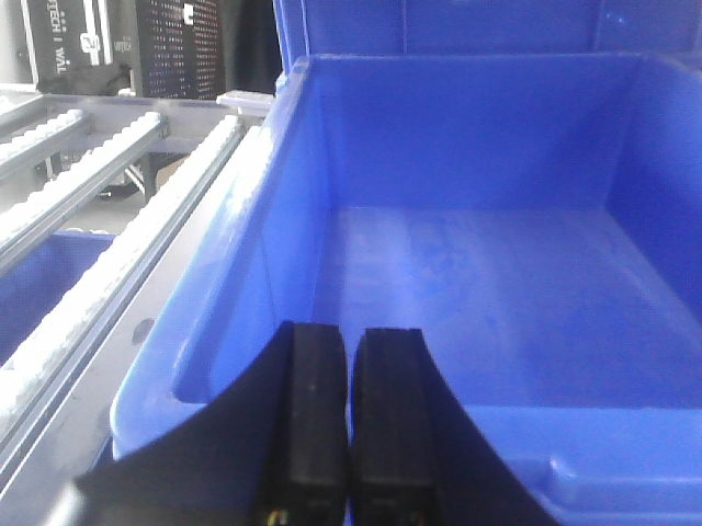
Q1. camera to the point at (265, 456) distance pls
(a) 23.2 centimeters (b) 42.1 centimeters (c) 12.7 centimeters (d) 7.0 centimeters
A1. d

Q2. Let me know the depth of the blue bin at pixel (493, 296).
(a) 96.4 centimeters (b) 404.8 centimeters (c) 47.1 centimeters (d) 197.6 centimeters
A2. c

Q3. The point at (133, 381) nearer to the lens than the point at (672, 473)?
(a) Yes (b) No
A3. b

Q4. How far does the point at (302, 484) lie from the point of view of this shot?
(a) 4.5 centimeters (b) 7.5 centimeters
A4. b

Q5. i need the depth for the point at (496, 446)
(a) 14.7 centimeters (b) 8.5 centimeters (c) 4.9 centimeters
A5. a

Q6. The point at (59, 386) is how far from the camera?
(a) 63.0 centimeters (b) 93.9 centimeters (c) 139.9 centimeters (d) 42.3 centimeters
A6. d

